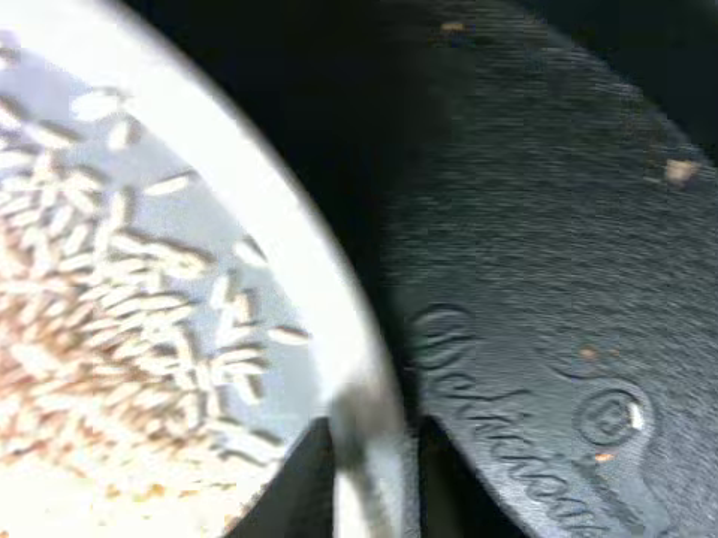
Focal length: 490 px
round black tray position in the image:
[605, 269]
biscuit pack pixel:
not in this picture
